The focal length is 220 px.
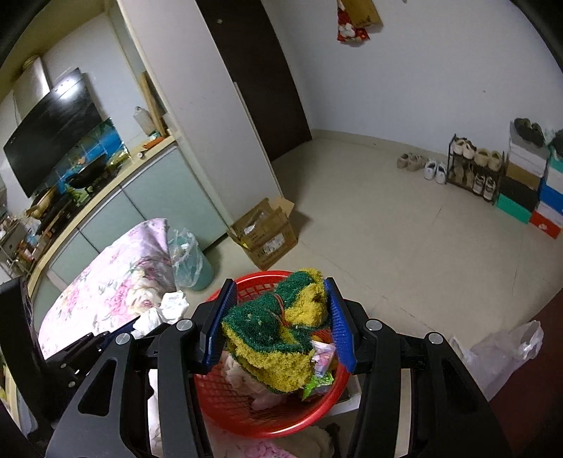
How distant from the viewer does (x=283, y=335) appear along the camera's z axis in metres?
0.082

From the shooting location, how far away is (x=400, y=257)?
92.9cm

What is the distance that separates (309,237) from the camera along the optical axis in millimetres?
1228

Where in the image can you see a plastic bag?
(507, 348)

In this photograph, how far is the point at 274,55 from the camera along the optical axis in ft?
5.197

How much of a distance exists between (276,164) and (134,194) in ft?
4.546

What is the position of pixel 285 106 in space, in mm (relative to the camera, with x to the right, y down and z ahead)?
(60, -1257, 1935)

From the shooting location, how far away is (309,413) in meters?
0.149

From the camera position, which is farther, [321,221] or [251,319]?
[321,221]

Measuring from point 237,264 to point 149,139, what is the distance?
1.103 meters

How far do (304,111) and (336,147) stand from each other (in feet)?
1.937

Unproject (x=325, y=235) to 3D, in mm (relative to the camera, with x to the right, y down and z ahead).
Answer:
(258, 22, 1197)

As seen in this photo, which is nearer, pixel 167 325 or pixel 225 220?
pixel 167 325

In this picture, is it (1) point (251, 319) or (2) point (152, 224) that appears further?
(2) point (152, 224)

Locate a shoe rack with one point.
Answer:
[475,169]

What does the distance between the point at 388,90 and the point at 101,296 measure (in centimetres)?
194.2

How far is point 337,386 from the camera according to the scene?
155 mm

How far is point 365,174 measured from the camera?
148.0 centimetres

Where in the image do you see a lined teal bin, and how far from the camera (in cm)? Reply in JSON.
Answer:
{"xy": [188, 261], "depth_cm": 106.7}

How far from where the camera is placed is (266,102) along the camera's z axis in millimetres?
1811
